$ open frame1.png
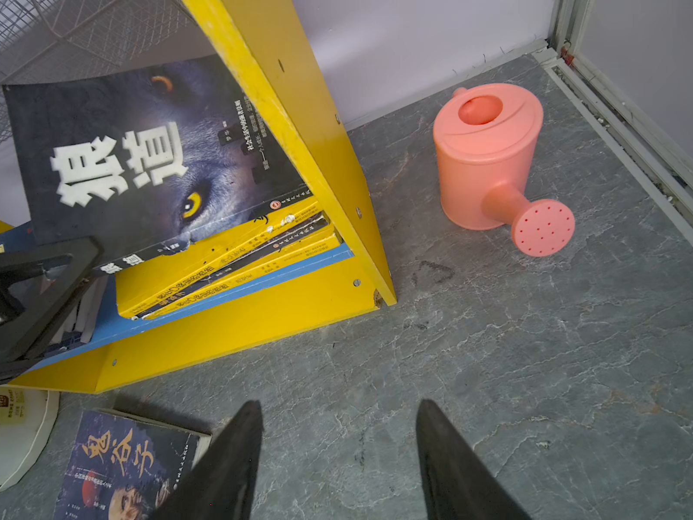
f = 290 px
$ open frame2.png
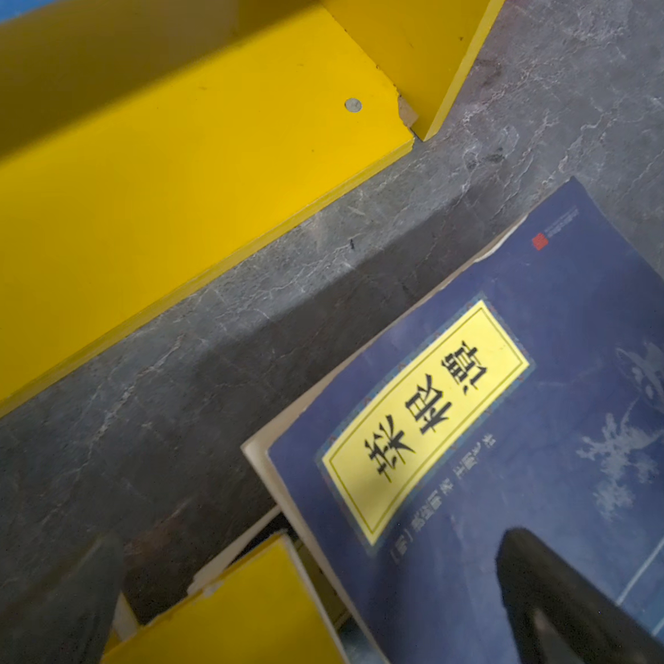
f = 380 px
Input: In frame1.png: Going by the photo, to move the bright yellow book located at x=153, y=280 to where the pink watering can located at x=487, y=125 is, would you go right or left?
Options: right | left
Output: right
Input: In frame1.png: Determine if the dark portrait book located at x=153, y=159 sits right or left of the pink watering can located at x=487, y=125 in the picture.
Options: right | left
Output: left
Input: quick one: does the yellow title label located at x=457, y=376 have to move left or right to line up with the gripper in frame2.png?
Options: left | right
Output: left
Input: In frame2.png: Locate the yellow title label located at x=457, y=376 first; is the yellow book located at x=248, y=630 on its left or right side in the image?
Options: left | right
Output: left
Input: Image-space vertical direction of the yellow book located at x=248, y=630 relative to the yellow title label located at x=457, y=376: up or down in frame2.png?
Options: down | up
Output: down
